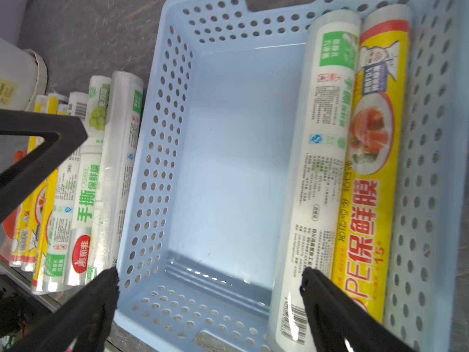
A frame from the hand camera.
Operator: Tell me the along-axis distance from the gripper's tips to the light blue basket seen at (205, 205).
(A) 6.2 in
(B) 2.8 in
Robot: (A) 6.2 in
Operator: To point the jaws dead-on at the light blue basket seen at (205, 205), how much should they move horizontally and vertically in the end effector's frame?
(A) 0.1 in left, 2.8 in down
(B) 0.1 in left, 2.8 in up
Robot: (A) 0.1 in left, 2.8 in down
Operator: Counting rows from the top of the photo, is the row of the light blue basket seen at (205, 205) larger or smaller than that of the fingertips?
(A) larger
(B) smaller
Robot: (B) smaller
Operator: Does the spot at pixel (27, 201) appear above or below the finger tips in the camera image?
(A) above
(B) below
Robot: (A) above
